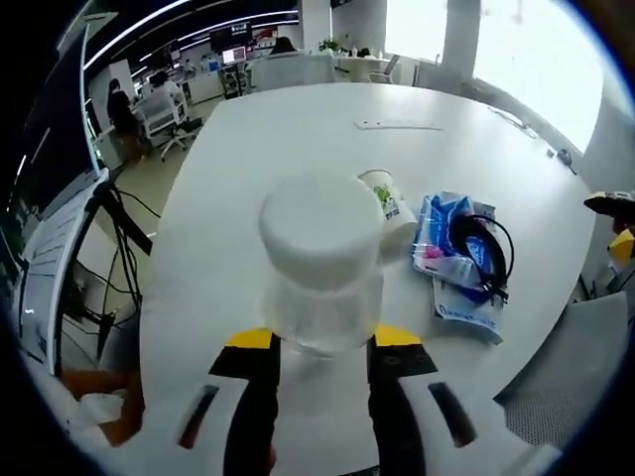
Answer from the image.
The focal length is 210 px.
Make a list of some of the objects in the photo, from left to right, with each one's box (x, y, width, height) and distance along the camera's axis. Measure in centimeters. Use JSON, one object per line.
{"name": "white office chair", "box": [250, 53, 85, 39], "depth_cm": 80.5}
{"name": "white power strip", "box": [354, 119, 90, 12], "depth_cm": 47.5}
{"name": "white paper cup", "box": [358, 169, 60, 81], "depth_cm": 20.6}
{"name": "white office chair", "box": [368, 55, 32, 29], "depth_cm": 216.9}
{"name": "blue plastic package", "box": [412, 191, 82, 111], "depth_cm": 21.3}
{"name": "black coiled cable", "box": [448, 214, 67, 88], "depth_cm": 23.3}

